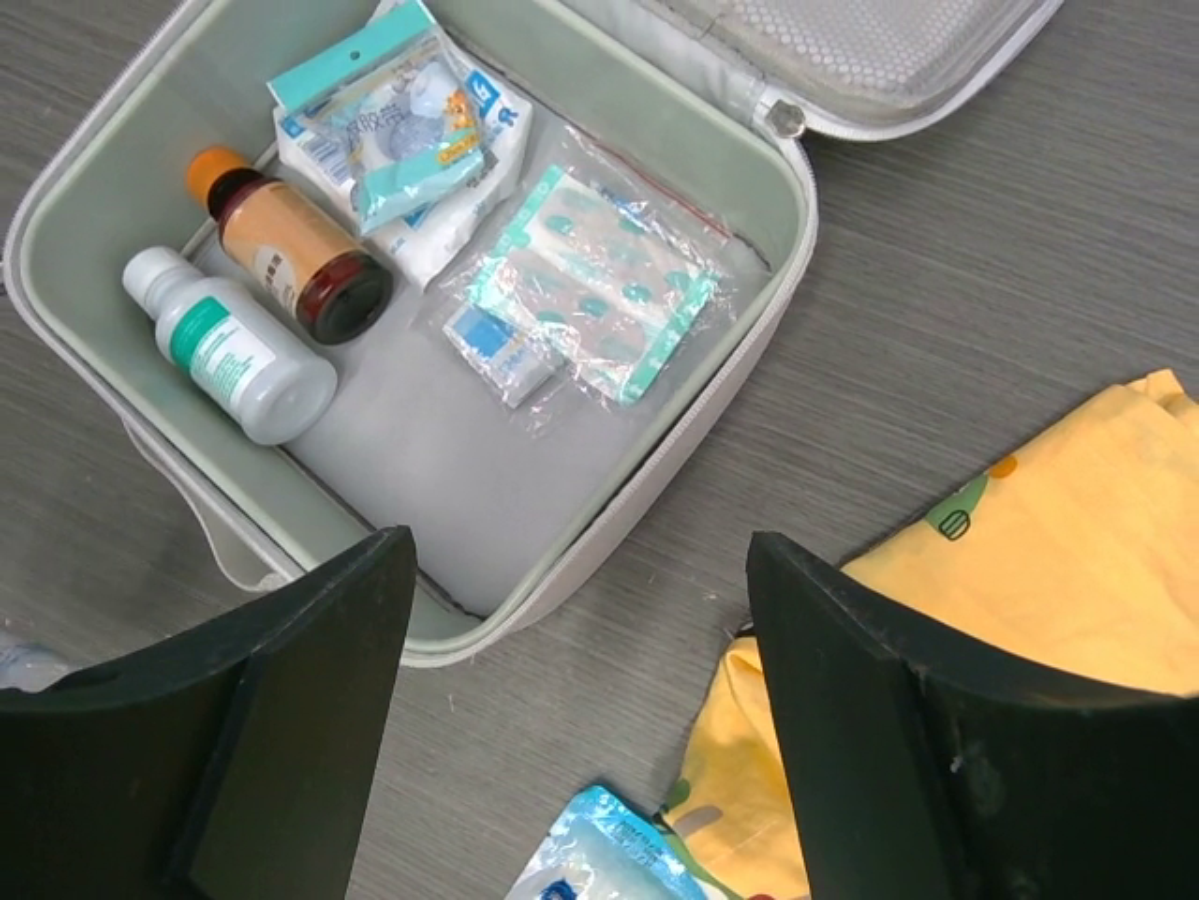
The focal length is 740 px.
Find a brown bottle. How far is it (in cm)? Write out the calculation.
Position in the image: (276, 233)
Edge pixels: (200, 153), (370, 323)
Apparent size = √((370 - 200)² + (323 - 153)²) = 240 px
Actual size ≈ 10.5 cm
Depth = focal length · actual size / apparent size = 740 · 10.5 / 240 = 32.4 cm
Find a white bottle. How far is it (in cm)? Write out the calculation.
Position in the image: (214, 329)
Edge pixels: (138, 255), (313, 422)
Apparent size = √((313 - 138)² + (422 - 255)²) = 242 px
Actual size ≈ 10.4 cm
Depth = focal length · actual size / apparent size = 740 · 10.4 / 242 = 31.8 cm
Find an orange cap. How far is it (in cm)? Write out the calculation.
Position in the image: (214, 160)
Edge pixels: (190, 189), (234, 152)
Apparent size = √((234 - 190)² + (189 - 152)²) = 57 px
Actual size ≈ 2.6 cm
Depth = focal length · actual size / apparent size = 740 · 2.6 / 57 = 33.8 cm
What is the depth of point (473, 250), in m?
0.332
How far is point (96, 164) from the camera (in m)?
0.290
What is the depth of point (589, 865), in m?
0.299
